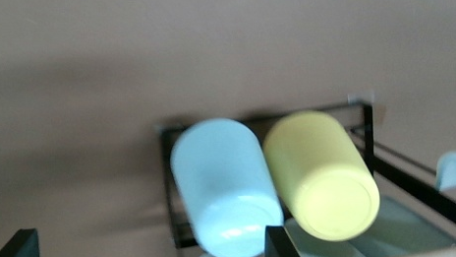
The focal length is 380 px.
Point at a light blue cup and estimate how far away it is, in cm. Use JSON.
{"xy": [224, 189], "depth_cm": 24.9}
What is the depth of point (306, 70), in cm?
40.0
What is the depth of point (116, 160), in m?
0.393
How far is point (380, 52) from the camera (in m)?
0.406
